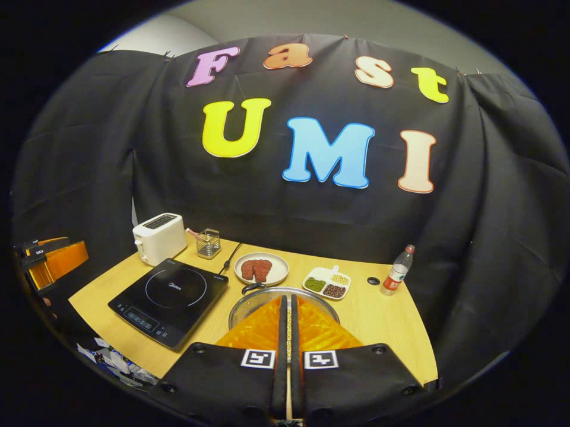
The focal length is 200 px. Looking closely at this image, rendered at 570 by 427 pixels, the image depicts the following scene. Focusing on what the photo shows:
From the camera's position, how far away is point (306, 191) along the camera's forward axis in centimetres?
78.2

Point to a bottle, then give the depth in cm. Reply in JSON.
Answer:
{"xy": [397, 271], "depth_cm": 53.6}

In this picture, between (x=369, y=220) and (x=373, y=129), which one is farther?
(x=369, y=220)

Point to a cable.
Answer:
(233, 254)

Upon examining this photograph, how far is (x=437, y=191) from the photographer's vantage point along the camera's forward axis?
2.130 ft

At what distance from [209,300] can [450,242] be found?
1060 millimetres

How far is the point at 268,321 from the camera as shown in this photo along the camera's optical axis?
0.099 m

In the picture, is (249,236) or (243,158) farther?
(249,236)

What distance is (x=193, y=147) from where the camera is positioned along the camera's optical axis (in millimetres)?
793

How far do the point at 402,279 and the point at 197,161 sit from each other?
102.5cm

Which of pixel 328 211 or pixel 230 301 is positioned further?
pixel 328 211

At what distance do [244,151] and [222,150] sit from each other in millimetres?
111

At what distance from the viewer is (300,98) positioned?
2.154 feet

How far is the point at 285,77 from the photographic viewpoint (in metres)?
0.631

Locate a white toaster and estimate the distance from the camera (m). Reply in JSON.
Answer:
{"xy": [158, 237], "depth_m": 0.600}

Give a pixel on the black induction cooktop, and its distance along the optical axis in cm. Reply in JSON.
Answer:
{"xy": [169, 298], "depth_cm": 42.2}

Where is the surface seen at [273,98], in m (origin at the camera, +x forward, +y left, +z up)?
(0.676, 0.054, 0.560)

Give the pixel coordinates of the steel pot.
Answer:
(245, 310)

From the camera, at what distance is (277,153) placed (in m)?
0.752

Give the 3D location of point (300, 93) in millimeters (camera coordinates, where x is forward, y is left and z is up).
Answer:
(649, -58, 572)

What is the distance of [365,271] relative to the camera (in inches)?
28.75

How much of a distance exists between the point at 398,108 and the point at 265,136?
1.942 feet

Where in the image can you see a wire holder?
(209, 244)
